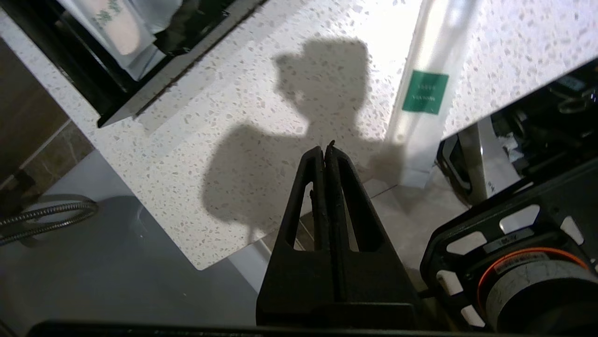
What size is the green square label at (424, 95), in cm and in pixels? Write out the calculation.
Real size ≈ 2.7 cm
Edge pixels: (420, 112), (431, 72)
Size in the image = sqrt((431 - 420)^2 + (112 - 72)^2) = 41 px
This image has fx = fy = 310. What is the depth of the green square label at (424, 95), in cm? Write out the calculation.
Distance from the camera = focal length * real size / size in the image = 310 * 2.7 / 41 = 20.4 cm
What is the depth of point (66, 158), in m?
0.63
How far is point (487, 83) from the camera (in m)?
0.21
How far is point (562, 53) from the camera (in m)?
0.20
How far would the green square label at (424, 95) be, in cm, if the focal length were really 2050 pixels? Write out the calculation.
Distance from the camera = focal length * real size / size in the image = 2050 * 2.7 / 41 = 135.0 cm
